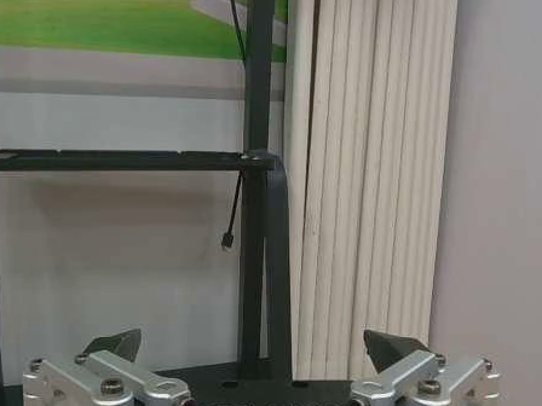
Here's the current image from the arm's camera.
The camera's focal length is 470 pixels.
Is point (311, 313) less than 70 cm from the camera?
no
